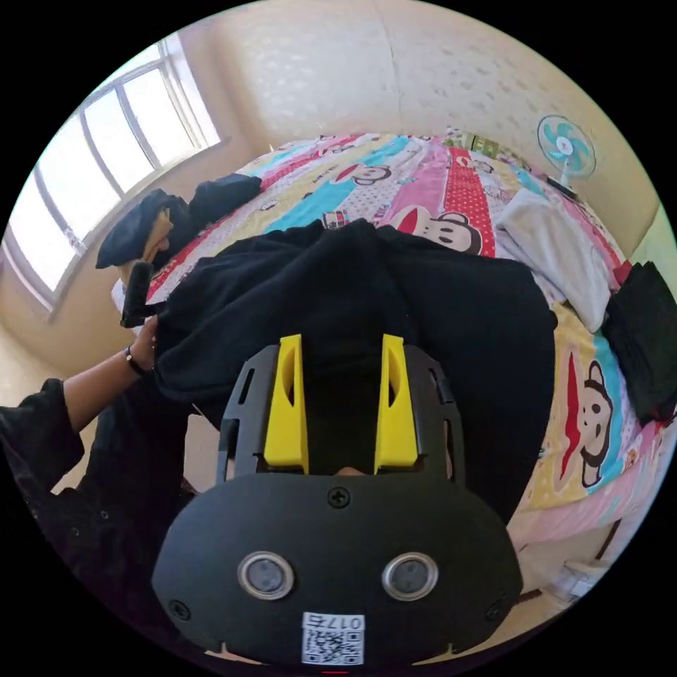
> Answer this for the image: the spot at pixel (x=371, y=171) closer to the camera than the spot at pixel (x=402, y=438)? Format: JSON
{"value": false}
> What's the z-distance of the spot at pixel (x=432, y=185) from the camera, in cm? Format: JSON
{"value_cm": 39.9}
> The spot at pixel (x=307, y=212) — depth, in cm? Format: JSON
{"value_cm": 38.6}
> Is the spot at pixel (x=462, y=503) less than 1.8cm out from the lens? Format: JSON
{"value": false}
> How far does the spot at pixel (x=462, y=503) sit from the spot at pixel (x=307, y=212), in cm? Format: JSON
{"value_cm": 50.0}
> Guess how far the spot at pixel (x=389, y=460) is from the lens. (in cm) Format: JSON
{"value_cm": 5.9}
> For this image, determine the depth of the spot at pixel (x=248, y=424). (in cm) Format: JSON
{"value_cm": 6.8}
